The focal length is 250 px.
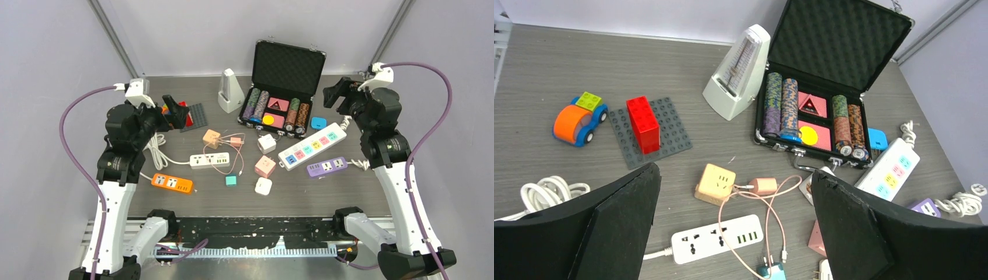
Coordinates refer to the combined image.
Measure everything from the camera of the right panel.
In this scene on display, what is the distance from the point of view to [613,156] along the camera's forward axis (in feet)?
1.535

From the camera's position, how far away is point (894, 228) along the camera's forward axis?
68mm

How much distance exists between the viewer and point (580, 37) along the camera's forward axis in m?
0.560

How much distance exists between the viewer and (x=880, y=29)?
59.0 centimetres

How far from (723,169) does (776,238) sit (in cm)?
17.6

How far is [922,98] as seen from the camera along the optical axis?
864mm

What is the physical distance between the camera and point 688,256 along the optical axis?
1.332 feet

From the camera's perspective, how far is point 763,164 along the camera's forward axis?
55.6cm

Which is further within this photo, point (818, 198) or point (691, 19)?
point (691, 19)

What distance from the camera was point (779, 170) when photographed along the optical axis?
1.840 ft

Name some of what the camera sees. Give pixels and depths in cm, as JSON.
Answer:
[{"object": "toy car", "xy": [578, 119], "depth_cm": 42.4}, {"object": "peach cube", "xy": [715, 183], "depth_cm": 44.5}, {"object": "pink plug", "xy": [763, 186], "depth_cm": 48.4}, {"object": "red brick", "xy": [642, 124], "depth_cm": 40.1}, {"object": "grey plate", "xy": [675, 124], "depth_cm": 52.4}]

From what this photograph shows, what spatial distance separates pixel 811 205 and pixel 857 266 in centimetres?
47.9

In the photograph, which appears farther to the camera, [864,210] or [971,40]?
[971,40]

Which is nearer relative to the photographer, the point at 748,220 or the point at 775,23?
the point at 748,220

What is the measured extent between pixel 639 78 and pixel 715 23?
0.242m

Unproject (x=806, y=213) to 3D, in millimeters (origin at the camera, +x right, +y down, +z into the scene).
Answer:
(138, 154, 534)

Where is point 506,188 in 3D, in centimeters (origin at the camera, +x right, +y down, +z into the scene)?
(-37.5, 7.6, 39.9)

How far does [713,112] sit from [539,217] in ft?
1.692
